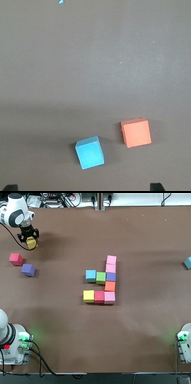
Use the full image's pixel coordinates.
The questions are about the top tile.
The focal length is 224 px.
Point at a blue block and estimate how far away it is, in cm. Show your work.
Position in the image: (89, 153)
Edge pixels: (85, 139), (93, 165)
Apparent size = √((93 − 85)² + (165 − 139)²) = 27 px
Physical size ≈ 7.0 cm
Depth = focal length × physical size ÷ apparent size = 224 × 7.0 ÷ 27 = 58.1 cm
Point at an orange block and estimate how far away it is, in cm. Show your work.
Position in the image: (135, 132)
Edge pixels: (122, 135), (149, 129)
Apparent size = √((149 − 122)² + (135 − 129)²) = 28 px
Physical size ≈ 6.9 cm
Depth = focal length × physical size ÷ apparent size = 224 × 6.9 ÷ 28 = 55.2 cm
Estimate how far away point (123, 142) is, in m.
0.615
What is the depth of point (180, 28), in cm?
58.8
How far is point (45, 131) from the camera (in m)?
0.609
